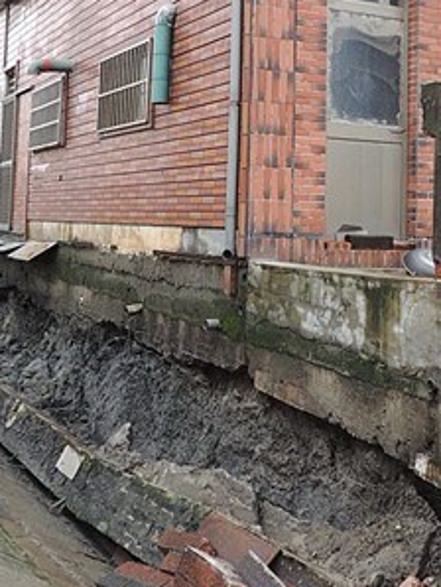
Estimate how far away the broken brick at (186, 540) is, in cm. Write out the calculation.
Endpoints: (157, 543), (214, 549)
Real size ≈ 31.3 cm
Size in pixels = √((214 − 157)² + (549 − 543)²) = 57 px
Focal length ≈ 820 px
Distance = focal length × real size / size in pixels = 820 × 31.3 / 57 = 450.3 cm
